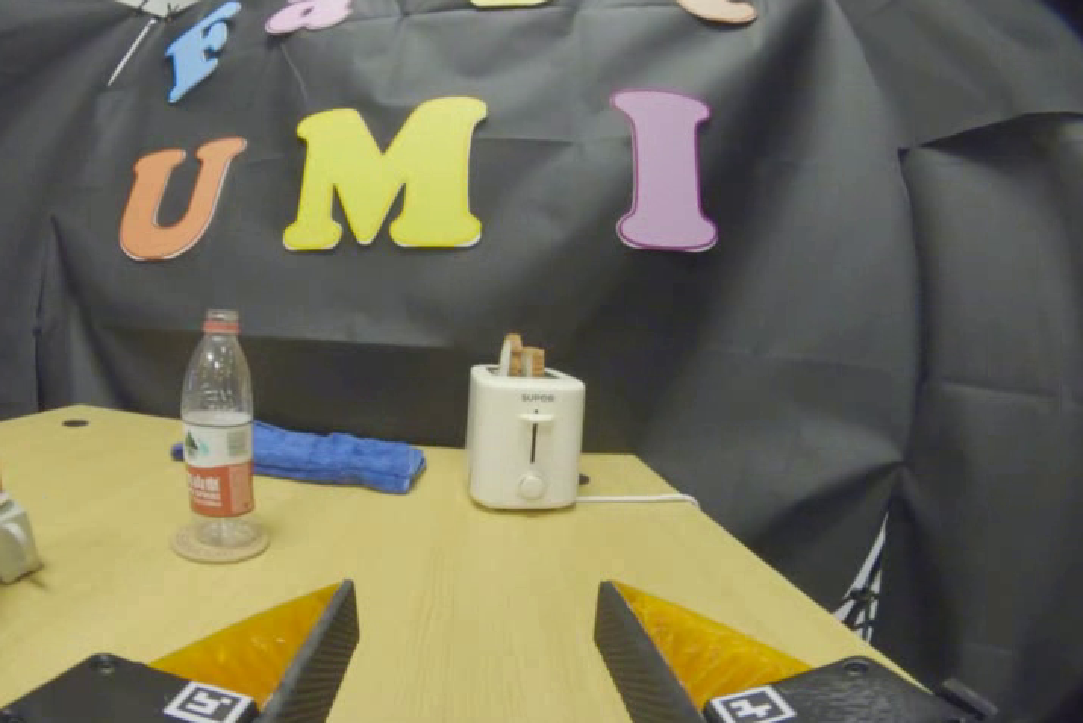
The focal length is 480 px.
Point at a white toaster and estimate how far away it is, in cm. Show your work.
Location: (526, 435)
Edges: (465, 434), (580, 443)
Size in pixels = √((580 - 465)² + (443 - 434)²) = 115 px
Actual size ≈ 13.0 cm
Distance = focal length · actual size / size in pixels = 480 · 13.0 / 115 = 54.3 cm
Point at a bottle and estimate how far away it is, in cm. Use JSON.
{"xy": [218, 426], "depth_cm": 36.1}
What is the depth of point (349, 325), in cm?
75.0
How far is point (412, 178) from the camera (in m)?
0.73
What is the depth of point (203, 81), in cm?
79.6
